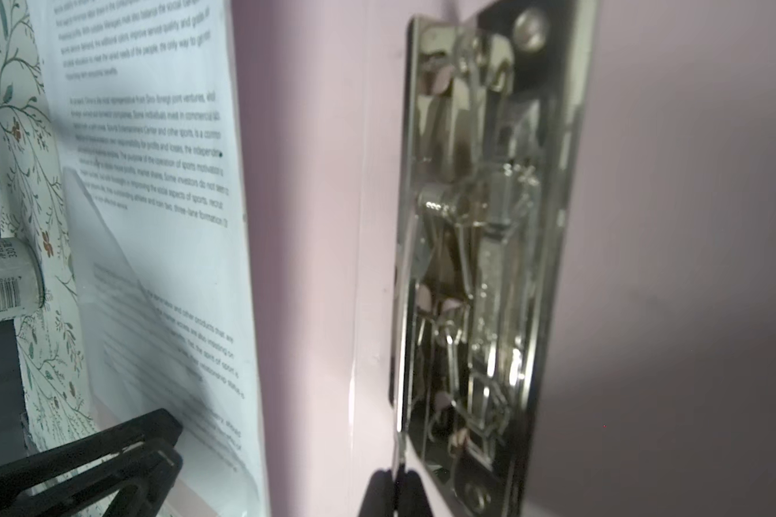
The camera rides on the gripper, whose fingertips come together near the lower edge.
fingertips to the top sheet at (115, 268) (centimetres): 19.4
